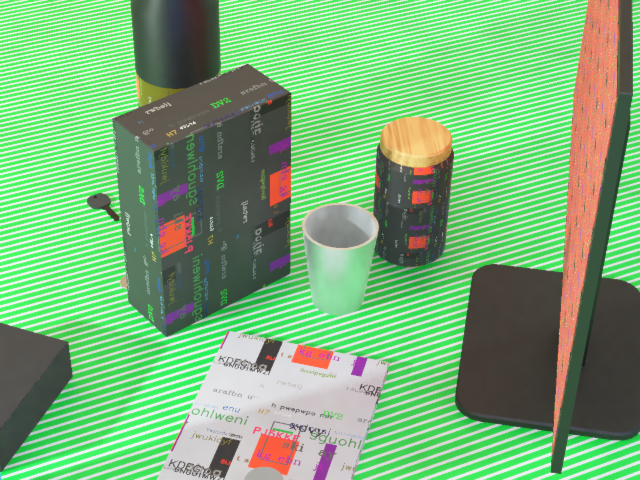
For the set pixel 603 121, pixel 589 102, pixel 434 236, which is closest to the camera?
pixel 603 121

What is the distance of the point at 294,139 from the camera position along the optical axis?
1587mm

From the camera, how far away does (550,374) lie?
50.16 inches

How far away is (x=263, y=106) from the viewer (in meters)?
1.25

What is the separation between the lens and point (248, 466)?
117.7cm

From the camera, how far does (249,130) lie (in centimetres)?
124.9

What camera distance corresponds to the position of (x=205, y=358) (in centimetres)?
129.6

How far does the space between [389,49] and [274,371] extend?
618 mm

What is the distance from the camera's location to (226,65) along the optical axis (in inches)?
67.44

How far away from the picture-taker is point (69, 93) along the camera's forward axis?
165.5 cm

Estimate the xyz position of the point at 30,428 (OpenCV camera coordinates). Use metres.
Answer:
(-0.256, 0.167, 1.213)

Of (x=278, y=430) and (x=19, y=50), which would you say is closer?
(x=278, y=430)

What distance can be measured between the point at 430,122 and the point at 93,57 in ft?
1.78

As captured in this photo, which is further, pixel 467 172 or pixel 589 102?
pixel 467 172

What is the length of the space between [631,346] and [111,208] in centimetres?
56.5

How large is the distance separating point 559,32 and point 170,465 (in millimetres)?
890

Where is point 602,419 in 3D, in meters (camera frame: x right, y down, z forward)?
(0.253, 0.161, 1.230)
